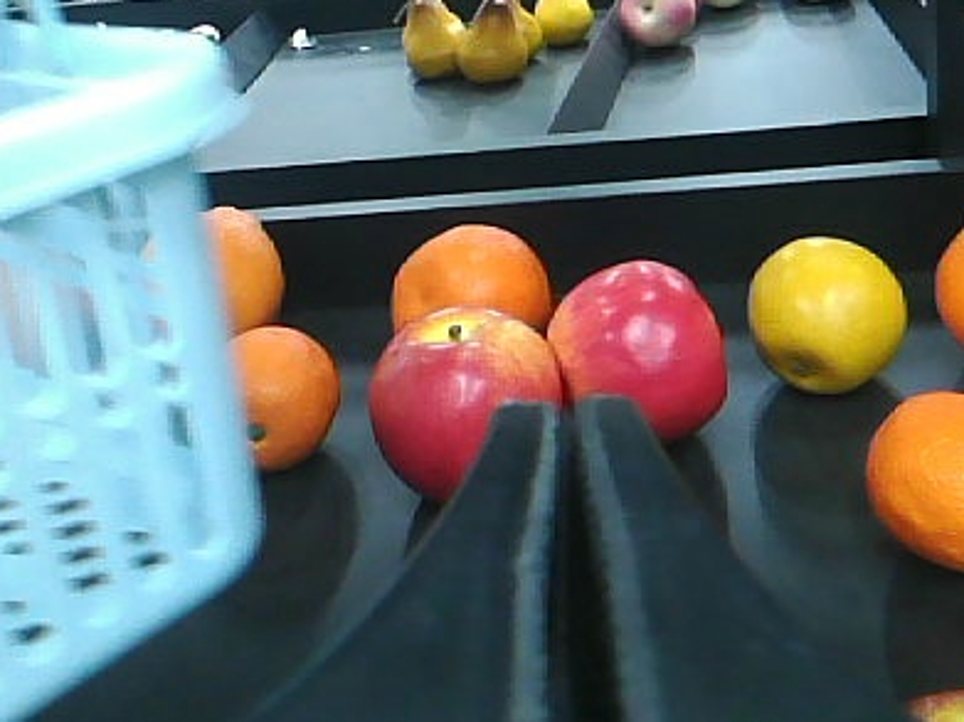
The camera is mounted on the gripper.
The sideways correction needed to align the end effector with the basket at x=16, y=476 is 14.4 centimetres to the left.
The forward distance from the fingertips along the gripper's pointing direction to the basket at x=16, y=476 is 17.4 centimetres.
